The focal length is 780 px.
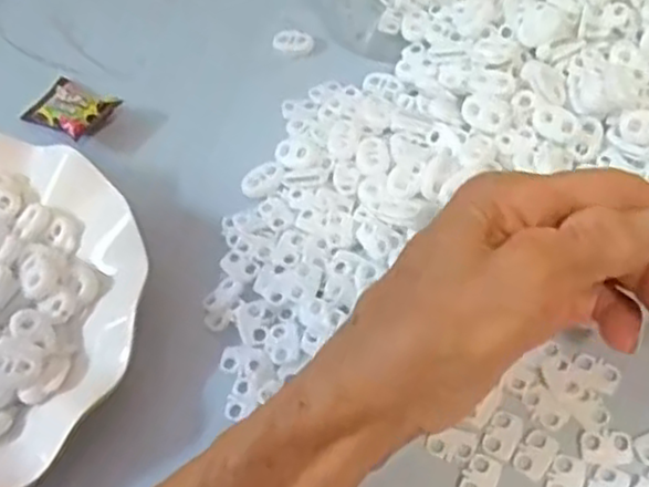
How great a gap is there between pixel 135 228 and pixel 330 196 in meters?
0.087

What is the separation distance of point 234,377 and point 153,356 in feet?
0.114

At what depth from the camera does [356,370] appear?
0.235m

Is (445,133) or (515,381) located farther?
(445,133)

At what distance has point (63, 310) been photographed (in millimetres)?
329

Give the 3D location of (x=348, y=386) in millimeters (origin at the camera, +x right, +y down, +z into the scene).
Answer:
(7, 43, 234)

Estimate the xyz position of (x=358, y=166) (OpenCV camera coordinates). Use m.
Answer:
(0.016, -0.036, 0.362)

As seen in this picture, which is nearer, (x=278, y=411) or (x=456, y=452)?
(x=278, y=411)

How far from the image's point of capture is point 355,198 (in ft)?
1.163

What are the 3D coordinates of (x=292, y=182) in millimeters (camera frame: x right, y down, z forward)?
(-15, -29, 368)

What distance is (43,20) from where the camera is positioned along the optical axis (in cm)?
46.7

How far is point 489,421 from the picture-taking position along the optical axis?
11.65 inches

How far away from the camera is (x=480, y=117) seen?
359 millimetres

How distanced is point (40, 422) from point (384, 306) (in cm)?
15.1

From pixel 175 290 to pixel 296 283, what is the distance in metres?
0.053

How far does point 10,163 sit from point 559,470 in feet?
0.919

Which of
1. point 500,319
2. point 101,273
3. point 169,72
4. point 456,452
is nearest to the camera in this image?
point 500,319

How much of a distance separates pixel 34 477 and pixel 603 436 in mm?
210

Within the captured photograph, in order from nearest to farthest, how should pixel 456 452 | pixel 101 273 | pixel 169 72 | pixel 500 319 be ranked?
1. pixel 500 319
2. pixel 456 452
3. pixel 101 273
4. pixel 169 72

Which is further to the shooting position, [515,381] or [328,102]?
[328,102]

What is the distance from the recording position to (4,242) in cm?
34.8

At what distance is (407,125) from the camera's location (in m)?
0.370

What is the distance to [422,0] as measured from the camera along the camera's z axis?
1.345ft
